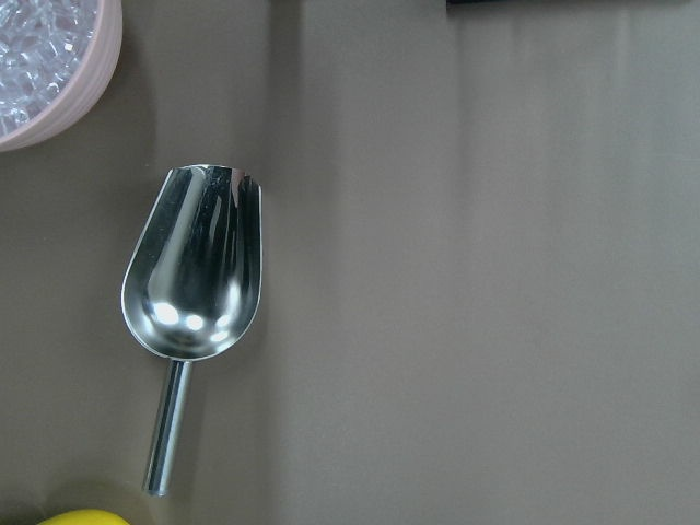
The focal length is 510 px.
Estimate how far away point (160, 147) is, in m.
0.40
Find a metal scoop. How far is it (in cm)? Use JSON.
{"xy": [190, 290], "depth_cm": 36.4}
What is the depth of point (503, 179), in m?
0.40
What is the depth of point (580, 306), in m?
0.40
